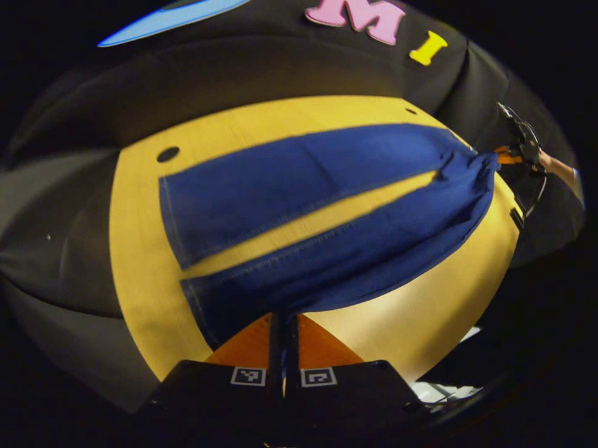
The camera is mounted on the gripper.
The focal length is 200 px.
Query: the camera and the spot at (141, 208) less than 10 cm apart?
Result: nope
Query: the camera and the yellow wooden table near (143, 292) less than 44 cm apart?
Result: yep
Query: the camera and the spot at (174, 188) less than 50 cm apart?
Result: yep
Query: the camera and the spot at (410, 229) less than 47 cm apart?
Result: yep
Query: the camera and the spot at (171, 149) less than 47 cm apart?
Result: yep
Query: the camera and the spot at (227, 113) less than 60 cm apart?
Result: yep
